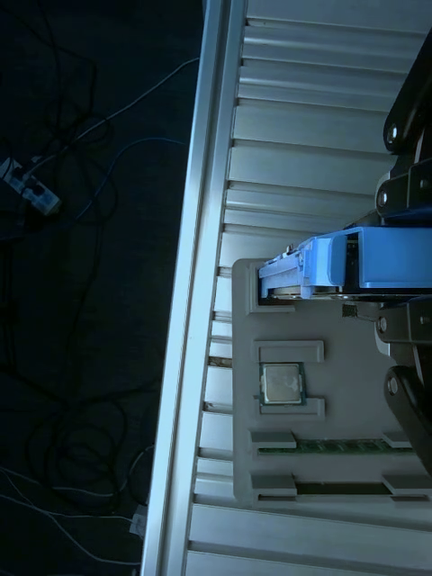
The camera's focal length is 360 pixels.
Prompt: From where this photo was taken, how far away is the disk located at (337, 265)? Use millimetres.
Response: approximately 121 millimetres

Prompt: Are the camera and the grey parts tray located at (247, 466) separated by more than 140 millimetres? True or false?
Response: true

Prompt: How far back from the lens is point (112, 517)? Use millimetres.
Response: approximately 1126 millimetres

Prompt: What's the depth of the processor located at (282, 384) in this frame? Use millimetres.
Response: approximately 294 millimetres

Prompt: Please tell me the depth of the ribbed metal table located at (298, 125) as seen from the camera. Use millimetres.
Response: approximately 327 millimetres

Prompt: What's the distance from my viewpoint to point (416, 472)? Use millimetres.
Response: approximately 290 millimetres

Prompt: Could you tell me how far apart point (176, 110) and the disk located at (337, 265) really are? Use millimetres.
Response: approximately 1242 millimetres

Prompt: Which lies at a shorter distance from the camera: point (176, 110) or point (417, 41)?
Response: point (417, 41)

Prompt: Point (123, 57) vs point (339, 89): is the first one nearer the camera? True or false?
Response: false

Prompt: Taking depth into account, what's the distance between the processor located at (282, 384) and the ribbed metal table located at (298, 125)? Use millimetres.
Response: approximately 233 millimetres

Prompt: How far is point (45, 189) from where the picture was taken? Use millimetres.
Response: approximately 1167 millimetres

